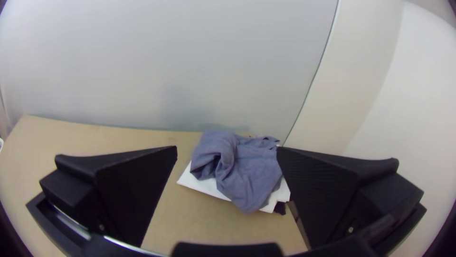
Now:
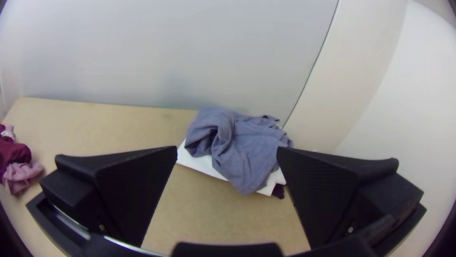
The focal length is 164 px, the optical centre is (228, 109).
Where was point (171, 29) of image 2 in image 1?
[172, 54]
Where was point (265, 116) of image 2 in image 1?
[265, 138]
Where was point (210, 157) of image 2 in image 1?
[215, 180]
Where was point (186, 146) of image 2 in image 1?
[192, 171]
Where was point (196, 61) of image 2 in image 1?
[198, 84]
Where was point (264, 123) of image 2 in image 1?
[265, 144]
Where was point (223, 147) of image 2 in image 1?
[227, 172]
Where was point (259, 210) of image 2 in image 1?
[261, 226]
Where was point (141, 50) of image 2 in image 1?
[143, 75]
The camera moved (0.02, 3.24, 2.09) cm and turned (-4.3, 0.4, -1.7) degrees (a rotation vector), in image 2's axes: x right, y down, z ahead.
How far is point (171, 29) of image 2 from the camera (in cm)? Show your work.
In image 1: (172, 54)
Lens distortion: too large to triangulate
Depth ≈ 42.8 cm
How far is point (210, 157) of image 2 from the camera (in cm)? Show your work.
In image 1: (215, 180)
Lens distortion: too large to triangulate
Depth ≈ 35.7 cm
